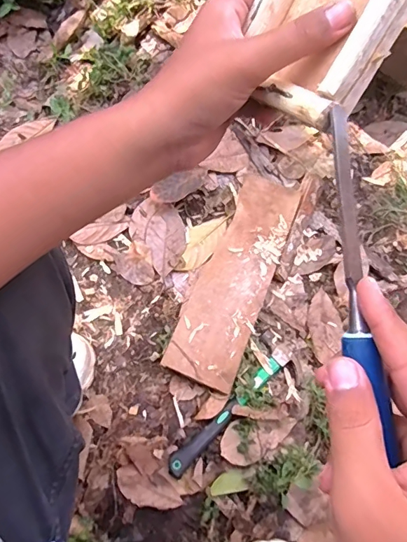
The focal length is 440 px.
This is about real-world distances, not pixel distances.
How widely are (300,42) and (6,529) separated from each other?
1.335ft

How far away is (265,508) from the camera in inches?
26.43

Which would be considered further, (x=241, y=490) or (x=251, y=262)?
(x=251, y=262)

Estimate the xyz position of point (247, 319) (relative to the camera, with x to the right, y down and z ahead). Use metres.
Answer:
(0.071, 0.079, 0.741)

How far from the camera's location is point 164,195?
0.802 metres

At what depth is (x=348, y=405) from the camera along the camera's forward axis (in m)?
0.214

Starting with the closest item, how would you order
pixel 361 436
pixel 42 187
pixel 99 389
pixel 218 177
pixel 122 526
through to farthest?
pixel 361 436 → pixel 42 187 → pixel 122 526 → pixel 99 389 → pixel 218 177

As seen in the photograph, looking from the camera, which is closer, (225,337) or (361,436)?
(361,436)

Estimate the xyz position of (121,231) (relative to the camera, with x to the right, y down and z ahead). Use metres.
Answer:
(-0.154, -0.074, 0.820)

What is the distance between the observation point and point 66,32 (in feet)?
2.920

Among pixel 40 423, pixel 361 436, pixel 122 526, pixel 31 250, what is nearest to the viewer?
pixel 361 436

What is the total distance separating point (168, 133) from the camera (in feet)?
0.857

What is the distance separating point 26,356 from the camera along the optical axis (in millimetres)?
342

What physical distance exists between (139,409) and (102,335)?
13.7cm

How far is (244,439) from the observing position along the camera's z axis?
0.691 m

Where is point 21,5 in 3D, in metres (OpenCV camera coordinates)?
(-0.397, -0.577, 0.920)

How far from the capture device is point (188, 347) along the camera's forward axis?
719 millimetres

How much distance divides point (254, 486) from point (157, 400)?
0.625 ft

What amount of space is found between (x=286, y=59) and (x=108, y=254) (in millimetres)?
607

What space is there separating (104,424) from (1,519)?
13.31 inches

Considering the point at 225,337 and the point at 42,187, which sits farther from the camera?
the point at 225,337

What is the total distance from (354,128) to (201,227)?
39.9 centimetres

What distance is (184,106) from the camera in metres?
0.253
